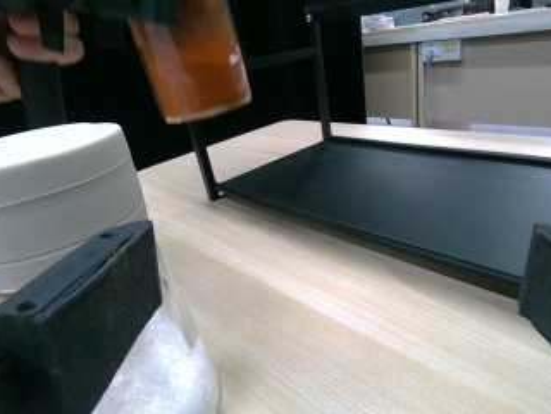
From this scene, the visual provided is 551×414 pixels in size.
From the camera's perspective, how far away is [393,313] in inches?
9.03

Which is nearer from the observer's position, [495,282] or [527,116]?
[495,282]

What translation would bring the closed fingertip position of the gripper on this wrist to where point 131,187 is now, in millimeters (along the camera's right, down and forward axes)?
(-64, -13, 15)

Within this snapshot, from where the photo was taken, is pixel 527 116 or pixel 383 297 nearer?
pixel 383 297

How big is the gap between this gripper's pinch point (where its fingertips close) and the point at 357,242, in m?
0.208

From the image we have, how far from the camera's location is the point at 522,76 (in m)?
1.326

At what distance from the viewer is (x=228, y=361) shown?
0.218m

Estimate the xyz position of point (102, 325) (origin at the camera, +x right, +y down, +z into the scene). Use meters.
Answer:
(-0.030, 0.021, 0.068)

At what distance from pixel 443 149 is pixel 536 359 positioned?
28.9cm

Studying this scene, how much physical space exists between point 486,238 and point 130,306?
262 mm

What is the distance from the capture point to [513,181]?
0.337 meters

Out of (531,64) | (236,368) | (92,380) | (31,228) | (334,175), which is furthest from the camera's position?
(531,64)

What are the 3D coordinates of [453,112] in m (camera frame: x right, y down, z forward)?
(0.764, -0.402, 1.547)

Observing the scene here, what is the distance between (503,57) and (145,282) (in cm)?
164.0

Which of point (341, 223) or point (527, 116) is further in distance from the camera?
point (527, 116)

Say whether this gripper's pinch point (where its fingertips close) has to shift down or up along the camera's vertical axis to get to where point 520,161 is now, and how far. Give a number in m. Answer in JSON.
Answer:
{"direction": "up", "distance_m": 0.054}

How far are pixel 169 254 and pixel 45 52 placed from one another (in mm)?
178

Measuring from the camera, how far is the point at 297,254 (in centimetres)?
30.9

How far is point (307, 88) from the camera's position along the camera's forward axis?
1.377 meters

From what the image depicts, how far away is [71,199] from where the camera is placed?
0.358 feet

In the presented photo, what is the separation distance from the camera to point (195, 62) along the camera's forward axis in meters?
0.221

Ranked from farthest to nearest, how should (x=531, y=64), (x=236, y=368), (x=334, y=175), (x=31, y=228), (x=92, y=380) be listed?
(x=531, y=64), (x=334, y=175), (x=236, y=368), (x=31, y=228), (x=92, y=380)

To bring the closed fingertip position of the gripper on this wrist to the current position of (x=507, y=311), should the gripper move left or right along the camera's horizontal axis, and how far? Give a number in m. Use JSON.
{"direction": "right", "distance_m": 0.120}

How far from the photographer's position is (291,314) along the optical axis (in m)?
0.244

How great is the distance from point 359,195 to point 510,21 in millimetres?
1356

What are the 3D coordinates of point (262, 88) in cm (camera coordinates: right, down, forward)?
(-4.3, -41.2, 131.6)

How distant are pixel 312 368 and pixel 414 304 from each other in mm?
78
